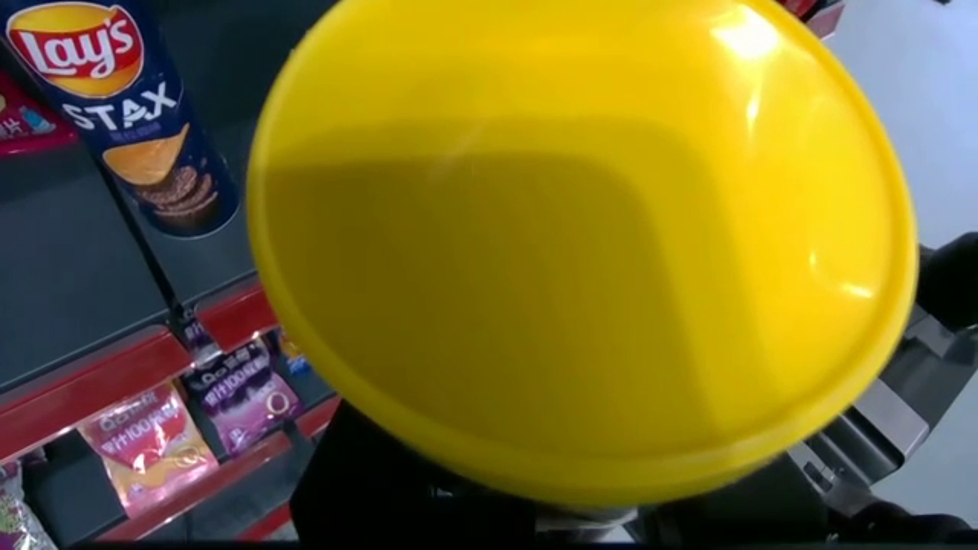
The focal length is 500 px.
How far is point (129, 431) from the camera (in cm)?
63.7
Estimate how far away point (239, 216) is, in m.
0.375
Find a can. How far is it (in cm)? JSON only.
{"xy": [86, 45], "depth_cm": 22.4}
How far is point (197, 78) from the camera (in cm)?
42.8
